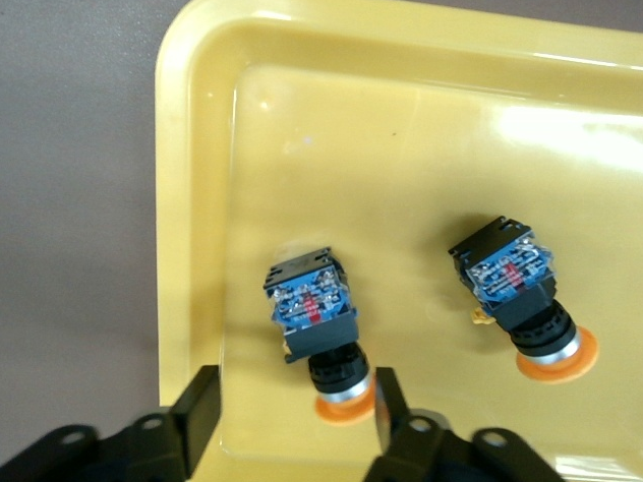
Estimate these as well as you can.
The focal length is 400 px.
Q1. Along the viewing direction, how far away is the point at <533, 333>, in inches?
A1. Measured from the camera, the point at <533, 333> is 7.1 inches away.

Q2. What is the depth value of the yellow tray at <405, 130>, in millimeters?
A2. The camera sees the yellow tray at <405, 130> at a depth of 183 millimeters.

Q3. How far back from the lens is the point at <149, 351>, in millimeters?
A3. The camera sees the point at <149, 351> at a depth of 214 millimeters.

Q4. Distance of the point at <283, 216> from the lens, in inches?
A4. The point at <283, 216> has a depth from the camera of 7.6 inches.

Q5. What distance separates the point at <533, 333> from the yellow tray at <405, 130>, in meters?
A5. A straight line from the point at <533, 333> to the yellow tray at <405, 130> would be 0.111 meters long.

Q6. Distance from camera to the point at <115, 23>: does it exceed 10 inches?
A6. No

